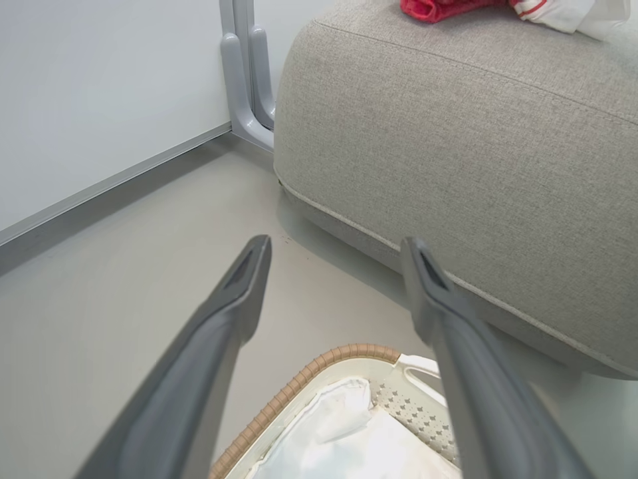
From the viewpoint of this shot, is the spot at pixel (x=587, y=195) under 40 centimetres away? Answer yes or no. yes
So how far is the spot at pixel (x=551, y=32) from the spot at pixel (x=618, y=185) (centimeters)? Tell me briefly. Roughly 15.6 centimetres.
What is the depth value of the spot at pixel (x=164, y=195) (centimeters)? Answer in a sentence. The spot at pixel (x=164, y=195) sits about 55.1 centimetres away.
